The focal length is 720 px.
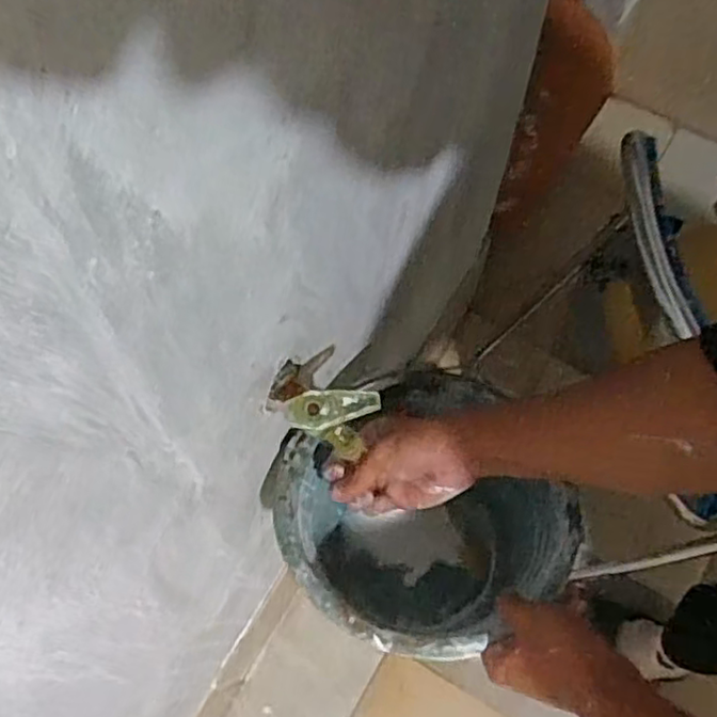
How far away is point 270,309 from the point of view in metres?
0.467

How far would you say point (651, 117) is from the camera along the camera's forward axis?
150.7 centimetres

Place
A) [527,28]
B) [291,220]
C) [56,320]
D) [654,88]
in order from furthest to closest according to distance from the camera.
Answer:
[654,88] > [527,28] > [291,220] > [56,320]

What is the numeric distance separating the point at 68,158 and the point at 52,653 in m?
0.325

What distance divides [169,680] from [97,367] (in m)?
0.522

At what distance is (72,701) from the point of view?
0.498 metres

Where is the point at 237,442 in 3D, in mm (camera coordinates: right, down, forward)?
(-92, 63, 542)

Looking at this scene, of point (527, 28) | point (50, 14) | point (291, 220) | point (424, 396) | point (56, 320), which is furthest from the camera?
point (527, 28)

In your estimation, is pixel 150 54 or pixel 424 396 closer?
pixel 150 54

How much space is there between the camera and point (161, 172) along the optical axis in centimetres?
28.6

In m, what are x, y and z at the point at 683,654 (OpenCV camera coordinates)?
(0.486, 0.443, 1.071)

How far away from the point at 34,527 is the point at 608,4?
1.350 m

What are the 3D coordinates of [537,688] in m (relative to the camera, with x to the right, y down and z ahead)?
(0.127, 0.235, 0.510)

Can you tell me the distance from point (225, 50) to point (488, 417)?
1.253ft

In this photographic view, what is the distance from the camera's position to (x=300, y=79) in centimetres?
34.5

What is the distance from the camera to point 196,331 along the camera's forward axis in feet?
1.261

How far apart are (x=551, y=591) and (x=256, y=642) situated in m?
0.664

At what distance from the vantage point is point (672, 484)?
18.73 inches

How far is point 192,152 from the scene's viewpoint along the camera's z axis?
29.8 cm

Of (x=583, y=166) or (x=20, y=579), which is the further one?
(x=583, y=166)

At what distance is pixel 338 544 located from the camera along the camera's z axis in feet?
2.441

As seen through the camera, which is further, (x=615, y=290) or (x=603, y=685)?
(x=615, y=290)

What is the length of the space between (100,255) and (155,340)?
0.080m
